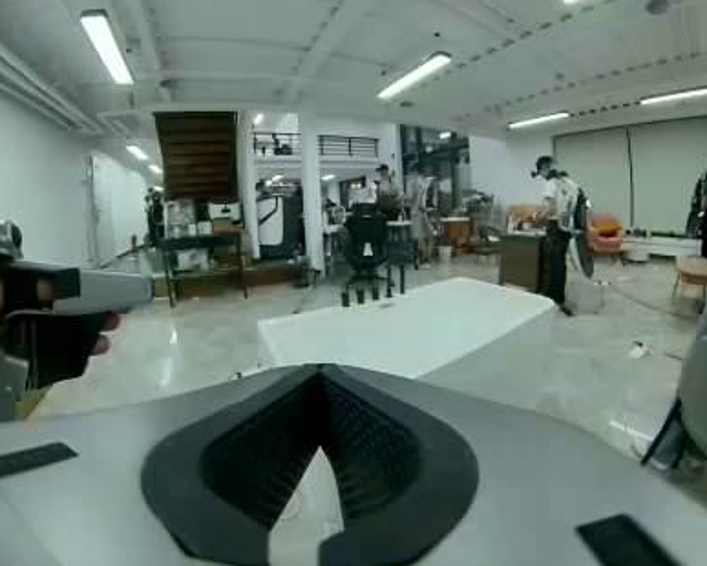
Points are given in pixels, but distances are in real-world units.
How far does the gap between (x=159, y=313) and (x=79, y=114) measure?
2683 millimetres

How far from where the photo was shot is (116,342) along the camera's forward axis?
81.00 inches

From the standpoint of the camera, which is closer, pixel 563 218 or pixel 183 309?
pixel 563 218

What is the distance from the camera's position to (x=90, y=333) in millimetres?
160

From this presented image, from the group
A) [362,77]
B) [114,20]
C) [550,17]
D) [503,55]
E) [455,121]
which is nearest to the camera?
[114,20]

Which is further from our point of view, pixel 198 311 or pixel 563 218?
pixel 198 311

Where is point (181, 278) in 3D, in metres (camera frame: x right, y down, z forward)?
(-2.129, 0.003, 3.104)

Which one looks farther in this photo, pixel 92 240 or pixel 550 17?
pixel 92 240

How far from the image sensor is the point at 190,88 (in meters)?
2.70

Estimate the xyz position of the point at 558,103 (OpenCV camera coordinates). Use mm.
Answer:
(3446, -2749, 3404)

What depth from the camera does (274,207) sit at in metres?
4.10

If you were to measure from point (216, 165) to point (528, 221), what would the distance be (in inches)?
193.85

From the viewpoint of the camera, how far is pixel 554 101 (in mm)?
3433

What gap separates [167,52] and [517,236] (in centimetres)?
418.0

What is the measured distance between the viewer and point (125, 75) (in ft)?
5.19

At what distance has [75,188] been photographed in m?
2.72

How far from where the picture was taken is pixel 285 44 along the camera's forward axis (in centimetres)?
213.4

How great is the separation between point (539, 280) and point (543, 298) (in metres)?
1.43

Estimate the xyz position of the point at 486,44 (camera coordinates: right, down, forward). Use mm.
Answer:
(1531, -2488, 2188)

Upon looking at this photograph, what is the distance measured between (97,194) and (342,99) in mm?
4502

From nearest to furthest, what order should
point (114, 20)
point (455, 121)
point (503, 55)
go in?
point (114, 20) < point (503, 55) < point (455, 121)

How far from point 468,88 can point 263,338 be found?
14.326 feet

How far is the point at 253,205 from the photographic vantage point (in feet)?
12.84
